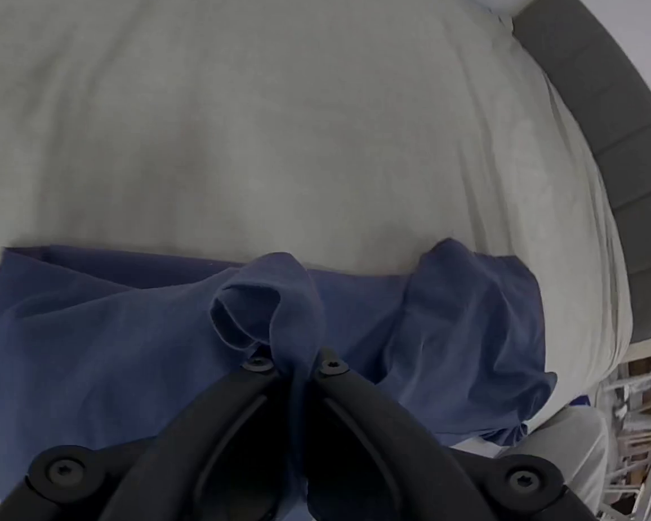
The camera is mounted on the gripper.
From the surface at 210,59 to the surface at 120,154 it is 11.2 centimetres.
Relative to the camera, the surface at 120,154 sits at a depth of 16.3 centimetres.
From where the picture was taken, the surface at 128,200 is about 16.2 centimetres away.
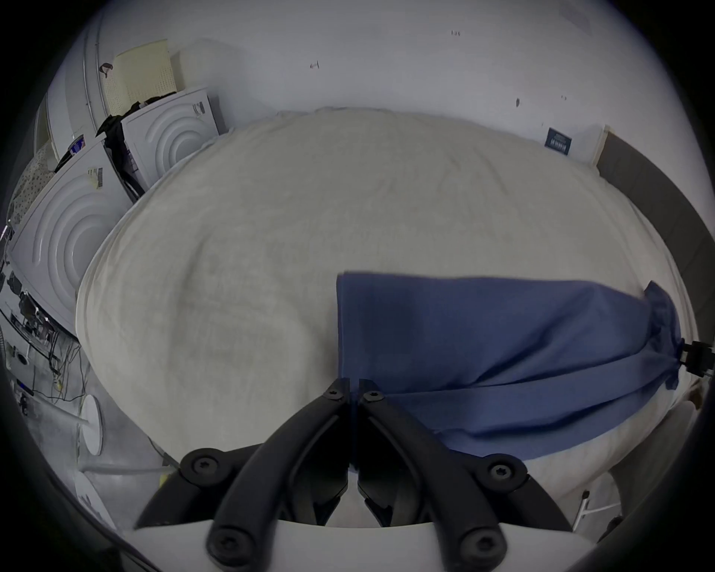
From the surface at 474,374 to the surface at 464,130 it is 71.6 centimetres.
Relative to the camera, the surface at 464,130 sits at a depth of 49.4 centimetres.
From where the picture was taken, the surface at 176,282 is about 17.9 centimetres away.
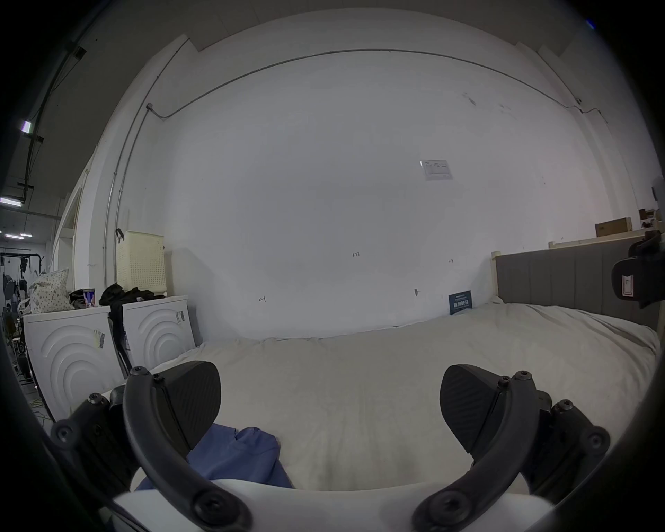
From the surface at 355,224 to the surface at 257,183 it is 75.6 centimetres.
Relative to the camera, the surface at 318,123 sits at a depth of 122.8 centimetres.
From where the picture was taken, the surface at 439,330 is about 83.5 centimetres away.
